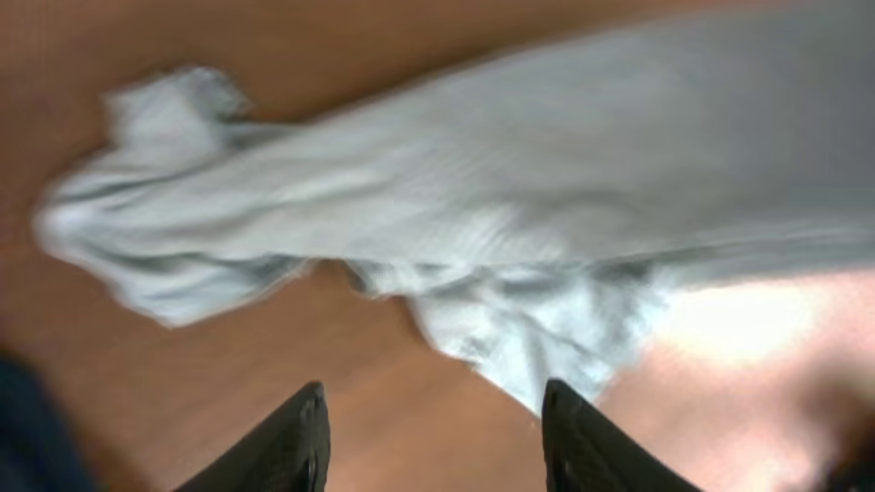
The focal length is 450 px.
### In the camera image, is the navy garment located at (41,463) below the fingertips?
yes

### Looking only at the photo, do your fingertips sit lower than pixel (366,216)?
yes

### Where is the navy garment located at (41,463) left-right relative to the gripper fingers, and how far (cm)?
23.2 cm to the left

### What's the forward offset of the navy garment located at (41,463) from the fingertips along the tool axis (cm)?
10.4 cm

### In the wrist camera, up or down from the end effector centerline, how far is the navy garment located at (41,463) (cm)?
15.5 cm down

